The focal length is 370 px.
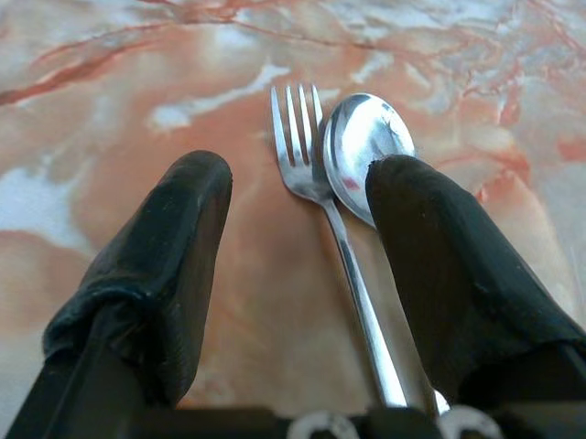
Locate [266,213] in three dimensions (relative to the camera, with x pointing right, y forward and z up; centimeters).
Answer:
(-0.9, 13.8, 0.0)

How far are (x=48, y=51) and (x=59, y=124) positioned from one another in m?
0.048

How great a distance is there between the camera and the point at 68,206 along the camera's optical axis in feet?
0.420

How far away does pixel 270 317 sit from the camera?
0.117 metres

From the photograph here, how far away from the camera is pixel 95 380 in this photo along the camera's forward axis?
54 mm

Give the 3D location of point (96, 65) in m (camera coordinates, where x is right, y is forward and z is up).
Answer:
(-0.088, 0.168, 0.068)

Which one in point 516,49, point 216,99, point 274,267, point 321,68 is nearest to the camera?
point 274,267

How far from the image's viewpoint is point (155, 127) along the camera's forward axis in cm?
15.3

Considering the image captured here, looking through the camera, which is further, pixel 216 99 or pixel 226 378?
pixel 216 99

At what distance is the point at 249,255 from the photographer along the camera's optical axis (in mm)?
127

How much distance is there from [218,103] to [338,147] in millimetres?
63

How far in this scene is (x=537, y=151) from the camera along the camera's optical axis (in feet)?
0.607

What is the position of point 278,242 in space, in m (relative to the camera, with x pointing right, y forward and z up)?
(-0.004, 0.132, -0.010)

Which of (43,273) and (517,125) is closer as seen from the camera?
(43,273)

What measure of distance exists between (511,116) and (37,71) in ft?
0.769

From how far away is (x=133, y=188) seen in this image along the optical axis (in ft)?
0.445

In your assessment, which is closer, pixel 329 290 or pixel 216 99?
pixel 329 290

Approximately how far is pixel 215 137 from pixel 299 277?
0.071 metres

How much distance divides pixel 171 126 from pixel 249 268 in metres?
0.073

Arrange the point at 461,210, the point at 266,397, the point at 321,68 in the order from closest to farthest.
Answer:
the point at 461,210 < the point at 266,397 < the point at 321,68

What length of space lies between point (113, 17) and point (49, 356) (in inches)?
7.36

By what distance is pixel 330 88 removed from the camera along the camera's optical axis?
0.185m

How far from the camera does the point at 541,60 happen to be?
237 mm
